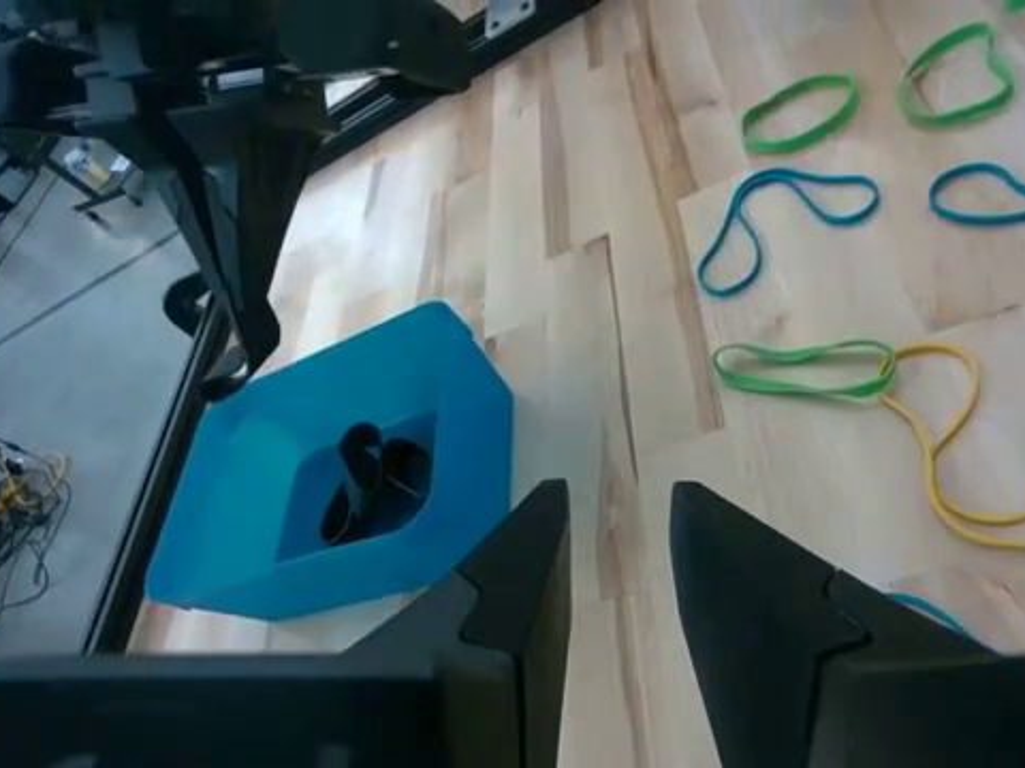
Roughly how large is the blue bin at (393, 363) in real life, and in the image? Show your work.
True size ≈ 20.3 cm
Opposite edges: (148, 569), (512, 406)
Apparent size = √((512 - 148)² + (569 - 406)²) = 399 px
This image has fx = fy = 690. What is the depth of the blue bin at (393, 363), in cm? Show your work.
Depth = focal length × true size / apparent size = 690 × 20.3 / 399 = 35.1 cm
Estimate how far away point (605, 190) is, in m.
0.433
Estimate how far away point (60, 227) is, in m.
4.374
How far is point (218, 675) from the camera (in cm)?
3.5
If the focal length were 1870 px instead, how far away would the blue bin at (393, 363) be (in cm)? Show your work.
Depth = focal length × true size / apparent size = 1870 × 20.3 / 399 = 95.1 cm
